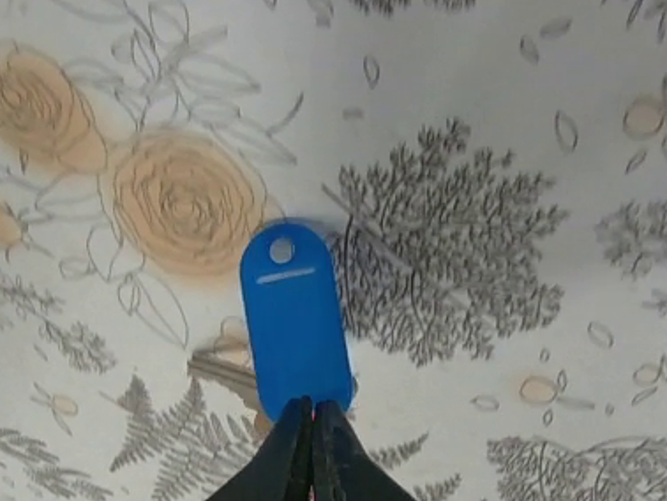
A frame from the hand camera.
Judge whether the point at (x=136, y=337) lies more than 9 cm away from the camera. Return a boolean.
True
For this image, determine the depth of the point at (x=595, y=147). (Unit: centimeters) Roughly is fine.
The point at (x=595, y=147) sits about 14 cm away.
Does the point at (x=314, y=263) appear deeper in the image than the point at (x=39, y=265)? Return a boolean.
False
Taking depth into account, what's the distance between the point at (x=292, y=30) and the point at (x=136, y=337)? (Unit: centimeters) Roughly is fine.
That's roughly 10 cm.
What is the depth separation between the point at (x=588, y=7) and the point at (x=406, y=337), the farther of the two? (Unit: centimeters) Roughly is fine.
My estimate is 5 cm.
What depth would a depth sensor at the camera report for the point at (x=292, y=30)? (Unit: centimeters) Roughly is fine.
Looks like 14 cm.
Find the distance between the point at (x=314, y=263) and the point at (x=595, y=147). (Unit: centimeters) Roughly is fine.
About 6 cm.
